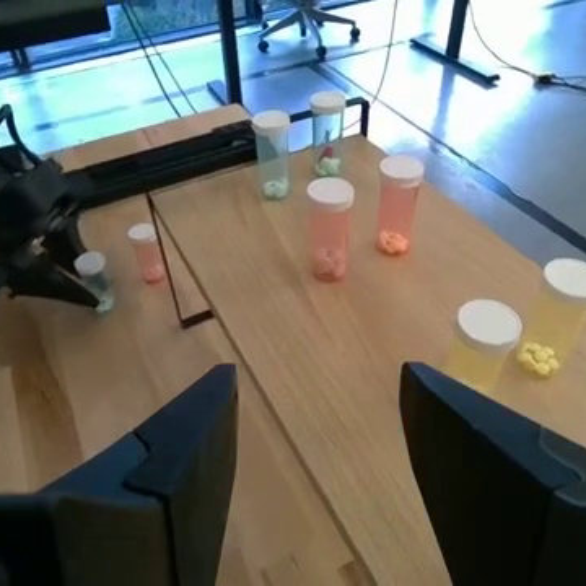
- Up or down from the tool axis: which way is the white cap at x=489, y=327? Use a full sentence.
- For pointing at the white cap at x=489, y=327, the required vertical shift in the gripper's frame is down.
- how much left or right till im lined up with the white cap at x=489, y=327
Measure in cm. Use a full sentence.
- To be in line with the white cap at x=489, y=327, the fingertips should slide 7.7 centimetres right.
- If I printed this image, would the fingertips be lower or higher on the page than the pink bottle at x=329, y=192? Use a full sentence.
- In the image, the fingertips appear lower than the pink bottle at x=329, y=192.
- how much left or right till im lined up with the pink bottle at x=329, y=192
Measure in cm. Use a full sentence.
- To be in line with the pink bottle at x=329, y=192, the fingertips should slide 1.8 centimetres right.
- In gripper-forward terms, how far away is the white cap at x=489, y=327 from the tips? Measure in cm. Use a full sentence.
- To be level with the white cap at x=489, y=327, the gripper must still advance 10.5 centimetres.
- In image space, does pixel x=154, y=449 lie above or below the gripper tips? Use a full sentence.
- In the photo, pixel x=154, y=449 is below the gripper tips.
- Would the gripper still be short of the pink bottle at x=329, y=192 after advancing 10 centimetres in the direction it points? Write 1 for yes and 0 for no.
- 1
